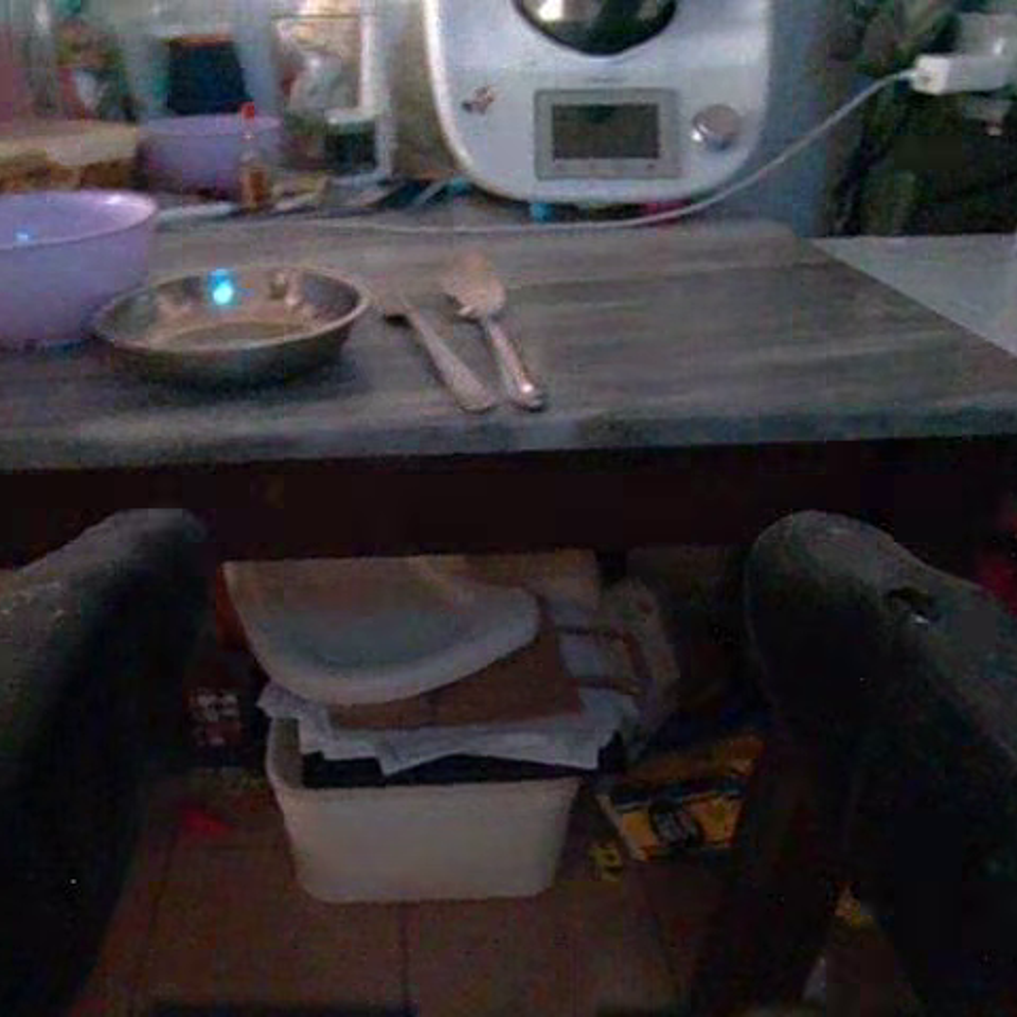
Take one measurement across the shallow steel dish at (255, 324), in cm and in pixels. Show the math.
Physical span ≈ 13.1 cm
Opposite edges: (96, 333), (354, 320)
Span in pixels = sqrt((354 - 96)^2 + (333 - 320)^2) = 258 px
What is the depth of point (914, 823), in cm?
7.0
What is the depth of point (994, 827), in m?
0.06
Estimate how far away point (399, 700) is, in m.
0.85
